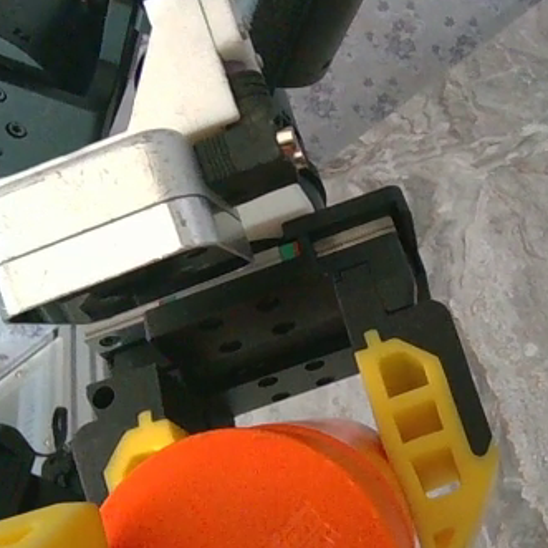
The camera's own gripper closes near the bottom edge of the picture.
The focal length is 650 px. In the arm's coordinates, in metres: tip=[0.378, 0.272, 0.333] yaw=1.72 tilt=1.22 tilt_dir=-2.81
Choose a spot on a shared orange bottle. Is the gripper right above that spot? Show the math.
Shared orange bottle: pixel (264, 540)
Spot straight below the gripper: (355, 528)
Gap right in the picture ≈ -0.011 m
Gap up in the picture ≈ -0.002 m
Picture right, in the arm's axes = (cos(yaw), sin(yaw)) = (cos(1.72), sin(1.72)) = (-0.149, 0.989)
Picture up, in the arm's axes = (-sin(yaw), cos(yaw)) = (-0.989, -0.149)
Move = gap right × picture right + gap up × picture up = -0.011 × (-0.149, 0.989) + (-0.002) × (-0.989, -0.149) = (0.004, -0.011) m
Target = tip + move = (0.378, 0.272) + (0.004, -0.011) = (0.382, 0.261) m
Length of the move = √(0.004² + (-0.011)²) = 0.012 m
Lined up (within 0.02 m)? 0.012 < 0.02, so yes
